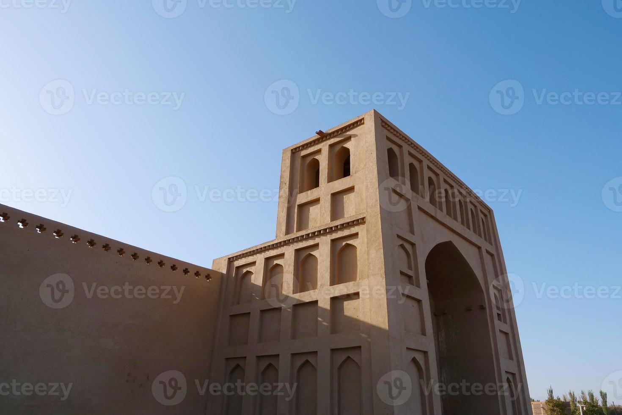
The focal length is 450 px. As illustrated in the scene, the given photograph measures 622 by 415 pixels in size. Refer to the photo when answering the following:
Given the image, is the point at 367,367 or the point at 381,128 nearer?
the point at 367,367

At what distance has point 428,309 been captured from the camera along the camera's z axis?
34.2 ft

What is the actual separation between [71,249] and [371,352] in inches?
264

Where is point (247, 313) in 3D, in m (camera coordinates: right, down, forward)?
(-1.71, 2.86, 12.09)

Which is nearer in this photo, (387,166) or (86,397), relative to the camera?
(86,397)

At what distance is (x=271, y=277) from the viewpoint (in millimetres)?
12156

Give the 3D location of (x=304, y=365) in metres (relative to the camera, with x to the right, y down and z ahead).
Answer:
(-0.15, 3.63, 10.30)

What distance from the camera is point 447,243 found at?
13141 millimetres

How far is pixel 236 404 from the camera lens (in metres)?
11.2

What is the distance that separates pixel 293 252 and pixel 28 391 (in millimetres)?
6283

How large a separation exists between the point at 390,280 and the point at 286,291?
3054 mm

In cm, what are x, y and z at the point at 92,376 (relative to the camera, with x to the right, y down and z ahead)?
(-453, 350, 927)

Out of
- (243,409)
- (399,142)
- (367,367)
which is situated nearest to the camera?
(367,367)

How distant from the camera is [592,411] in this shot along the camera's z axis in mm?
42125

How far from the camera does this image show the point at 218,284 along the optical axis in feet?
42.7

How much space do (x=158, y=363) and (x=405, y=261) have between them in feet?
20.8

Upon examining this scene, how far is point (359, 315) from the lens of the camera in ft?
31.4

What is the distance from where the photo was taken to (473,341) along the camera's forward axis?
13367 mm

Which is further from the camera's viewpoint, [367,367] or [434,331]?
[434,331]

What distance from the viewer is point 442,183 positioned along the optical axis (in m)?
14.1

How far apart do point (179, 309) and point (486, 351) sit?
28.8ft

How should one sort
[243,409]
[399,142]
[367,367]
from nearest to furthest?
[367,367], [243,409], [399,142]

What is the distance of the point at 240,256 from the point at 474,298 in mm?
7310
